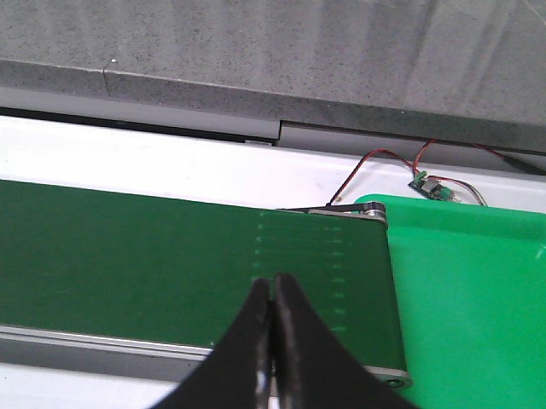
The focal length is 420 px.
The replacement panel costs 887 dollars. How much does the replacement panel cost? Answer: The replacement panel costs 887 dollars.
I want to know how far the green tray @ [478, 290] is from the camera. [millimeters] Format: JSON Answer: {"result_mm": 442}
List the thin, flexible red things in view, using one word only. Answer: Wires
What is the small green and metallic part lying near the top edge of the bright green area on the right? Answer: a small electronic part
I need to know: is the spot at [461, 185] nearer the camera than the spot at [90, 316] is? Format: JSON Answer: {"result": false}
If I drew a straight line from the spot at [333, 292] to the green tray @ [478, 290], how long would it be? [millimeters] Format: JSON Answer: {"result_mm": 187}
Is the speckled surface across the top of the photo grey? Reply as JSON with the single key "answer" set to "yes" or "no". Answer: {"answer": "yes"}
